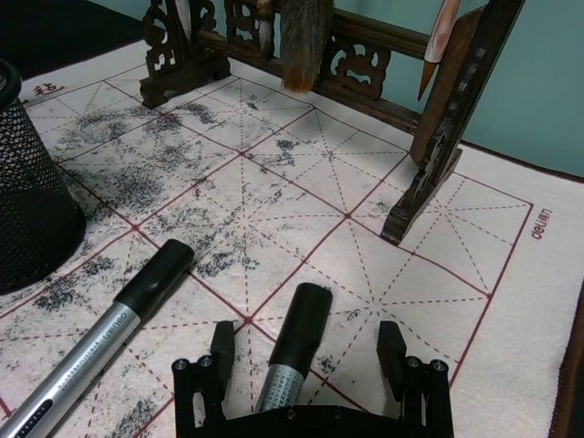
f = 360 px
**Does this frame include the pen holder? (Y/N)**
Y

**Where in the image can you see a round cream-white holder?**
Not visible

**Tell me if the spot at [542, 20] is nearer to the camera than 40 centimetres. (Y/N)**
Y

